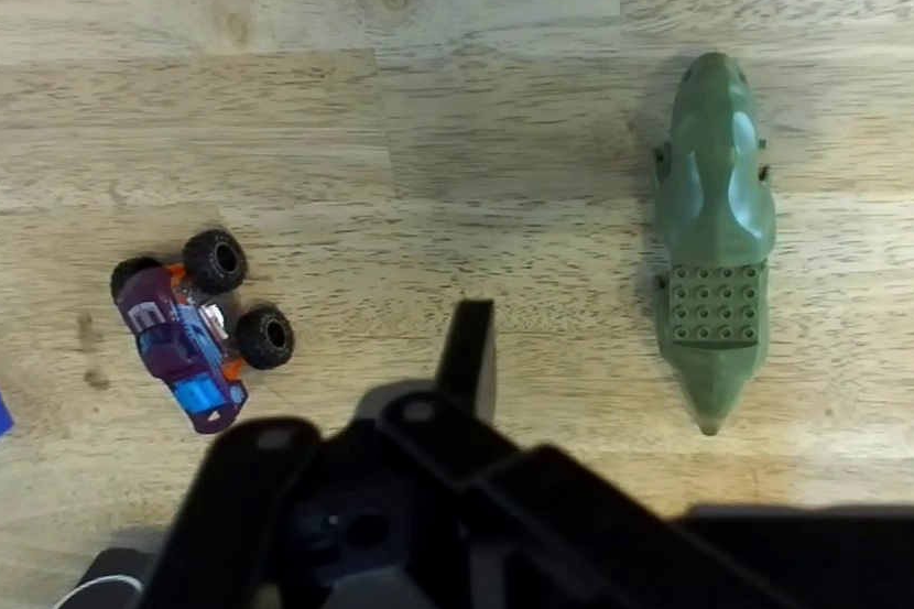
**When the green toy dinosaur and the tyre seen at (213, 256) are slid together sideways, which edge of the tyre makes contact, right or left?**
right

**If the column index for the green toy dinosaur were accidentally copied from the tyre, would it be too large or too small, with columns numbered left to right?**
too small

